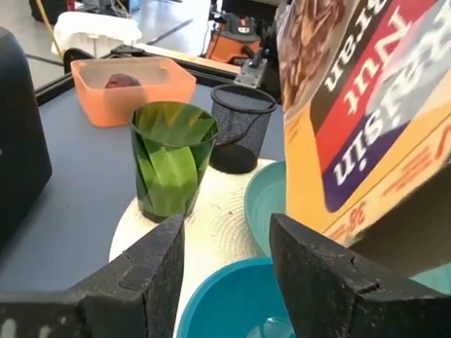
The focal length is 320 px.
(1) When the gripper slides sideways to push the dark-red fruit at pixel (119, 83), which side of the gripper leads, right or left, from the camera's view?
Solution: left
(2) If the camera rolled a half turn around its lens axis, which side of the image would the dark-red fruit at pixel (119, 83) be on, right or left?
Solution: right
